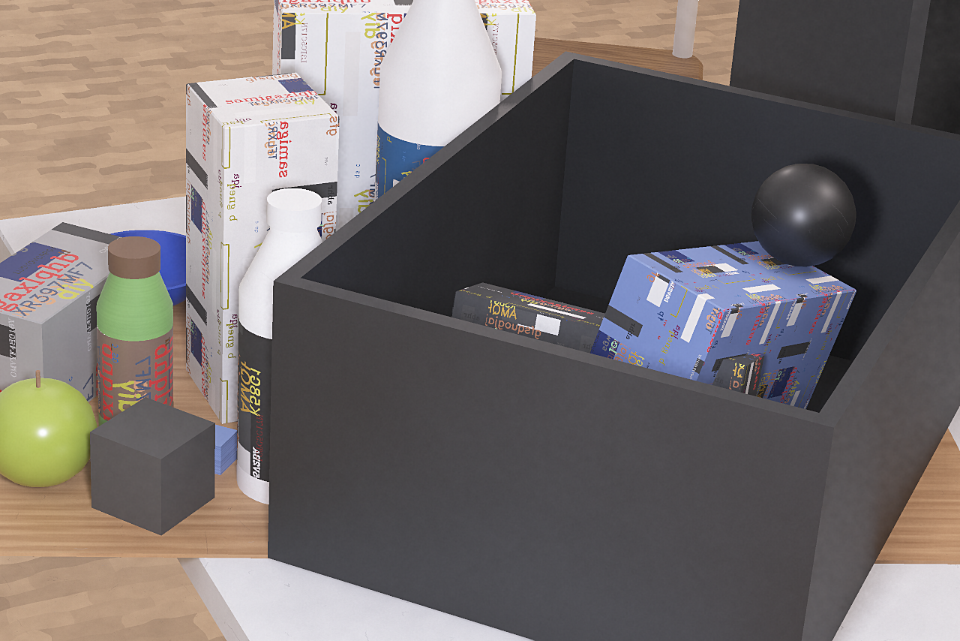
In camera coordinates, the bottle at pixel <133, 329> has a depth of 1.3 meters.
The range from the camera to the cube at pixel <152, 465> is 1.2 meters.
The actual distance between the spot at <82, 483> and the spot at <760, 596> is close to 0.4 meters.
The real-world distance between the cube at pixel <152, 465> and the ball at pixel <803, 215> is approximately 0.4 meters.
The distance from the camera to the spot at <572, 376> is 1.1 meters.
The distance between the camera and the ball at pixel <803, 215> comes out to 1.3 meters.
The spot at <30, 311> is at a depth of 1.3 meters.
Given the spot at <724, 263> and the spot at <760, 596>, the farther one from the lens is the spot at <724, 263>.
